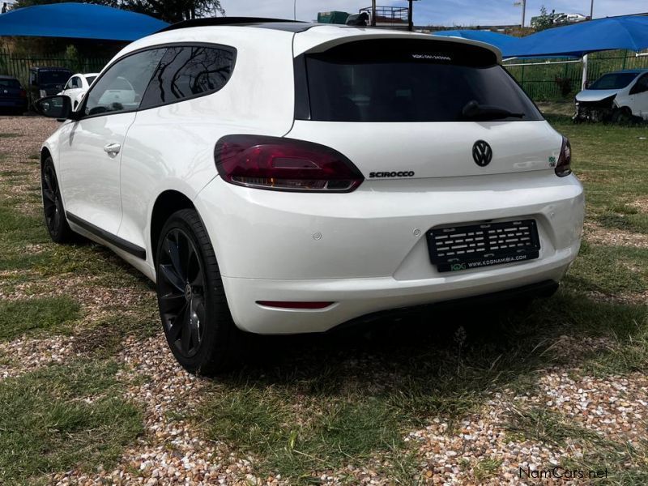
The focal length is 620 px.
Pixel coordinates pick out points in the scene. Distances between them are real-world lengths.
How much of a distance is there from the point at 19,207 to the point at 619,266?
569 cm

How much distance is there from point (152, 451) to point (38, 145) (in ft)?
39.3

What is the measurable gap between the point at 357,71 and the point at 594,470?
1.74 metres

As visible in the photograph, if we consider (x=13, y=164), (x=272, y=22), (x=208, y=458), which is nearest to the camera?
(x=208, y=458)

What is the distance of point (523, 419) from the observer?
244 centimetres

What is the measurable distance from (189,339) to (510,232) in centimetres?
151

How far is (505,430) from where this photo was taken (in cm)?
238

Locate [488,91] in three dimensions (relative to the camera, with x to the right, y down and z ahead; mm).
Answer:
(765, -705, 2871)

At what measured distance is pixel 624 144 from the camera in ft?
44.7

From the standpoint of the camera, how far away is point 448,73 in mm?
2791

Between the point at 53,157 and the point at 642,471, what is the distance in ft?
14.1

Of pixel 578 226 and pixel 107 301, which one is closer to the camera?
pixel 578 226

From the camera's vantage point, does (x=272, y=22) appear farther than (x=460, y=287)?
Yes

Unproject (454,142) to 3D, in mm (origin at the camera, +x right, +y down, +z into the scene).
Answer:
(539, -415, 2549)

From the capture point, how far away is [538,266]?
8.96ft

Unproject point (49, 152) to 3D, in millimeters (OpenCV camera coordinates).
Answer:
(-2170, -713, 4883)

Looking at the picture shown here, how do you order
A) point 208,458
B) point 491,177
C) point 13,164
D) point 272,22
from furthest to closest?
point 13,164 → point 272,22 → point 491,177 → point 208,458

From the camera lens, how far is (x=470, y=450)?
2275 millimetres

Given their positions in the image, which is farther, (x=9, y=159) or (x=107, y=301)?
(x=9, y=159)

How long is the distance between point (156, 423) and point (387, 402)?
94 centimetres

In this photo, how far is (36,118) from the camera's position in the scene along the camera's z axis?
21031 mm

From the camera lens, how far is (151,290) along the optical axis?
13.1ft

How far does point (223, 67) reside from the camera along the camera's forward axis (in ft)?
9.41
